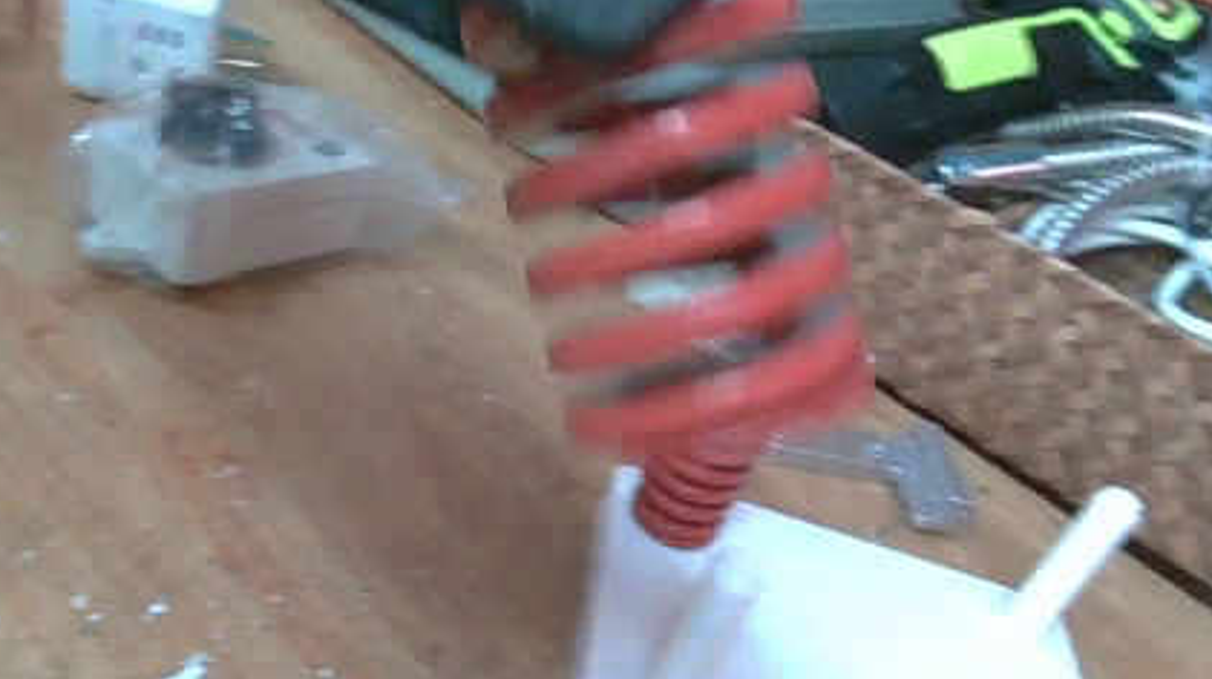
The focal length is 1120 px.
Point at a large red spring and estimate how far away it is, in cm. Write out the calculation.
Position in the image: (698, 159)
Edge pixels: (537, 290), (836, 228)
Apparent size = √((836 − 537)² + (290 − 228)²) = 305 px
Real size ≈ 2.6 cm
Depth = focal length × real size / apparent size = 1120 × 2.6 / 305 = 9.5 cm
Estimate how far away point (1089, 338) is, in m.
0.416
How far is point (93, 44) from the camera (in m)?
0.446
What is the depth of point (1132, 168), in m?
0.444
